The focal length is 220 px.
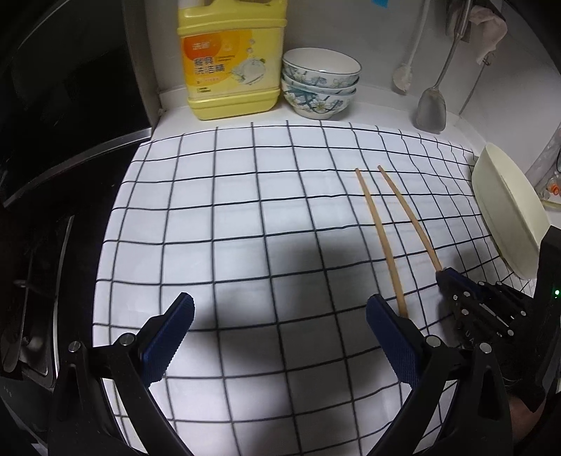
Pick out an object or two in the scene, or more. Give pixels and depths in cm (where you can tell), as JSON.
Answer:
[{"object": "black grid", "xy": [245, 224], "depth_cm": 19.8}, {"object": "white wall", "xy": [379, 31]}, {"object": "dark stove", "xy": [52, 196]}]

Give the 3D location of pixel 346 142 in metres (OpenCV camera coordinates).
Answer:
(0.089, -0.124, 0.264)

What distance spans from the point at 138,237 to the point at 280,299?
5.61 inches

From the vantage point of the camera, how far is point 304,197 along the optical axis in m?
0.218

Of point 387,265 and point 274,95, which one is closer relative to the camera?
point 387,265

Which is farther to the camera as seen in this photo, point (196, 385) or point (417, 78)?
point (417, 78)

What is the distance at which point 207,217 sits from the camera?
7.78 inches

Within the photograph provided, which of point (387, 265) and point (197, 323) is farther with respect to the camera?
point (387, 265)

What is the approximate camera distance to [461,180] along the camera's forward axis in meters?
0.278

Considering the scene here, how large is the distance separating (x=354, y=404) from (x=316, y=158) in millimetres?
260

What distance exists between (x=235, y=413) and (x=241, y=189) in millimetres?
206

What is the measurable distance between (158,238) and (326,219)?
16.3 centimetres

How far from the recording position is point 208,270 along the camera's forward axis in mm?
173

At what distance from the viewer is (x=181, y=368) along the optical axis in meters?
0.130

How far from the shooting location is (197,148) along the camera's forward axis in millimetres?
235

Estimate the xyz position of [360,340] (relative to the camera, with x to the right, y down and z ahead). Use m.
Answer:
(0.065, 0.087, 0.152)

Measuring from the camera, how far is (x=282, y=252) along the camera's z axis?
7.38 inches

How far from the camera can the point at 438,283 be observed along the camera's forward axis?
0.592 ft
